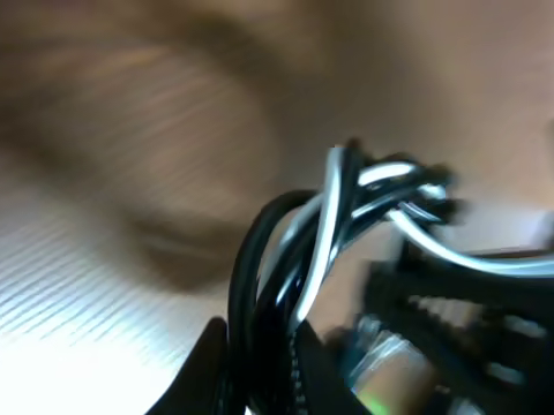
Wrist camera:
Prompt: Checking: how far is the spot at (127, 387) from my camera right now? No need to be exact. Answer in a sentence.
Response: The image puts the spot at (127, 387) at a depth of 7 inches.

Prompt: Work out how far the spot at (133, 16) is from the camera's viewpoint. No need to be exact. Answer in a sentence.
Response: The depth of the spot at (133, 16) is 6 inches.

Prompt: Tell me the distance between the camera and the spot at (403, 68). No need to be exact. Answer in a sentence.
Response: Relative to the camera, the spot at (403, 68) sits at a depth of 12 inches.

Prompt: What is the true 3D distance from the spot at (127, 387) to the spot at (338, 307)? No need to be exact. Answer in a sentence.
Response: Going straight from the spot at (127, 387) to the spot at (338, 307) covers 6 inches.

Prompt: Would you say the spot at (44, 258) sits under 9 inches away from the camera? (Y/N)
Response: Y

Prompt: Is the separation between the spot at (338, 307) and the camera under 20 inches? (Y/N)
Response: Y

